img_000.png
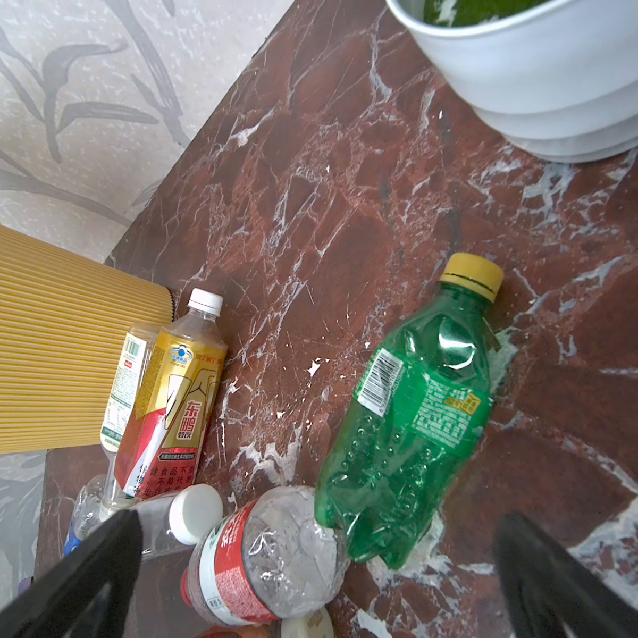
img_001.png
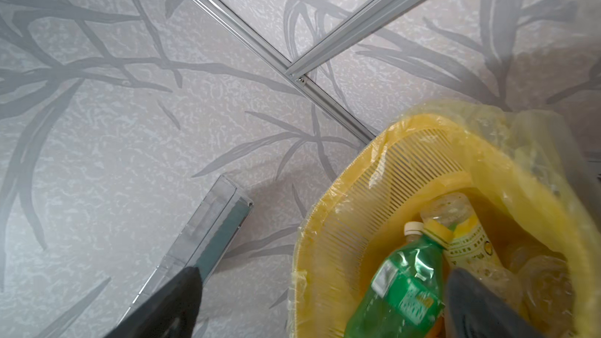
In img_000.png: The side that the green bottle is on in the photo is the right.
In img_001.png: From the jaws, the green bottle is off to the right as seen in the photo.
